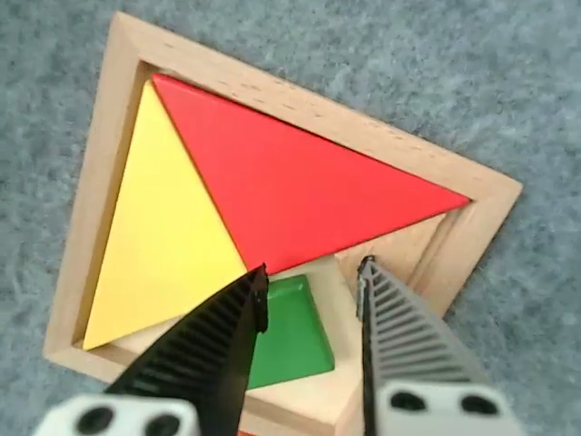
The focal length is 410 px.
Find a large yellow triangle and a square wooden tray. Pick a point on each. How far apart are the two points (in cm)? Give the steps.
Large yellow triangle: pixel (163, 236), depth ~ 12.8 cm
Square wooden tray: pixel (473, 195), depth ~ 11.6 cm
Gap across the image ~ 9.2 cm
Depth gap = 12.8 - 11.6 = 1.2 cm
Straight-line distance = sqrt(gap across the image**2 + depth gap**2) = sqrt(9.2**2 + 1.2**2) = 9.3 cm
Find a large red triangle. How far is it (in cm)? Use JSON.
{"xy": [300, 192], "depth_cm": 11.9}
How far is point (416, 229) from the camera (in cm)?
12.2
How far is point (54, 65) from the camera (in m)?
0.123
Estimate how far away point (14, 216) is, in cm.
14.1
